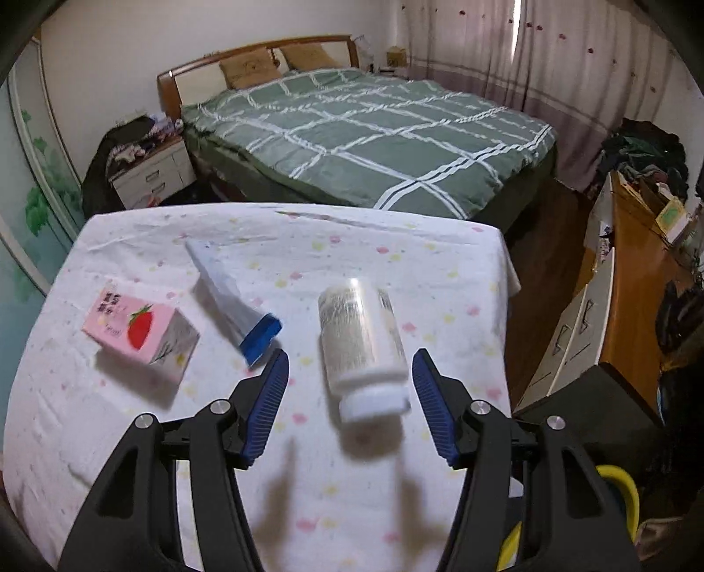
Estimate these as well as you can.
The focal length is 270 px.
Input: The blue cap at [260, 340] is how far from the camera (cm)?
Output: 18 cm
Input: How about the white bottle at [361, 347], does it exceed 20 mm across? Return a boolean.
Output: true
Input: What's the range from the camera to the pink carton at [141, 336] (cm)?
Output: 15 cm
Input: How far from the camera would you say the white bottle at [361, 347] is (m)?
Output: 0.14 m
